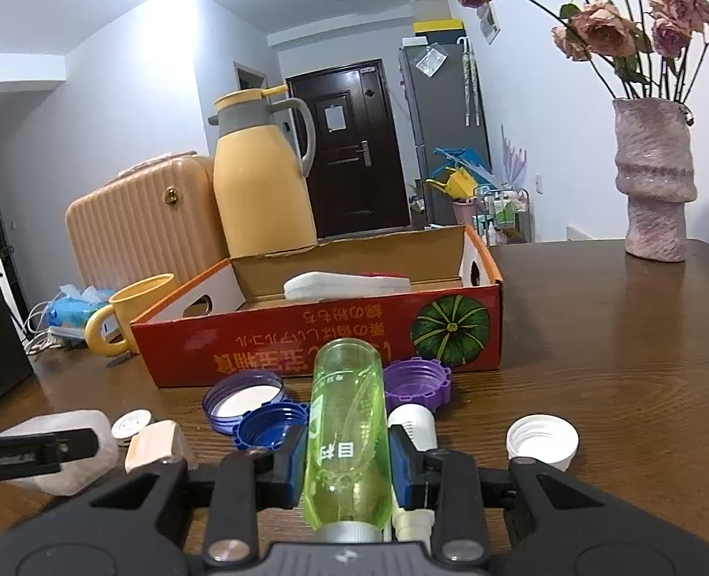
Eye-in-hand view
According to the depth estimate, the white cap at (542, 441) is 19 centimeters from the camera.
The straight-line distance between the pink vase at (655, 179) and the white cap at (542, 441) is 46 centimeters.
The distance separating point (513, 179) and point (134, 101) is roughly 280 centimeters.
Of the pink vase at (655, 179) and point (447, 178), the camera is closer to the pink vase at (655, 179).
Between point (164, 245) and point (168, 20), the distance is 290 centimeters.
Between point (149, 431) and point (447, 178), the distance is 280 centimeters.
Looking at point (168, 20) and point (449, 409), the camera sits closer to point (449, 409).
